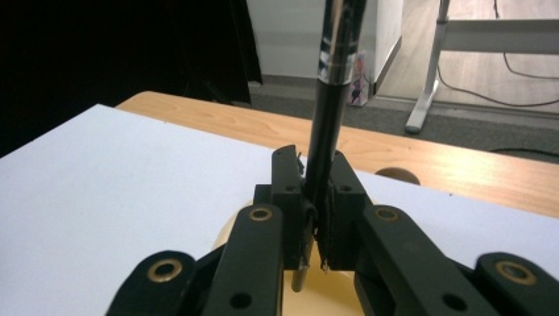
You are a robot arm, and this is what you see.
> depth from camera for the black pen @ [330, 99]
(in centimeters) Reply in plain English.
The range from the camera to the black pen @ [330, 99] is 6.8 centimetres.
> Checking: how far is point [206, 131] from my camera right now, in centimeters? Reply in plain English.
Along the camera's viewing axis, point [206, 131] is 45.4 centimetres out.
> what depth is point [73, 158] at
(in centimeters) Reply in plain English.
Point [73, 158] has a depth from the camera of 41.0 centimetres.
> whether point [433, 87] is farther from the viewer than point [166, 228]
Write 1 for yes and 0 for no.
1
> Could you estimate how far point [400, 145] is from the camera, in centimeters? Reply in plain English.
In this image, the depth of point [400, 145] is roughly 35.7 centimetres.
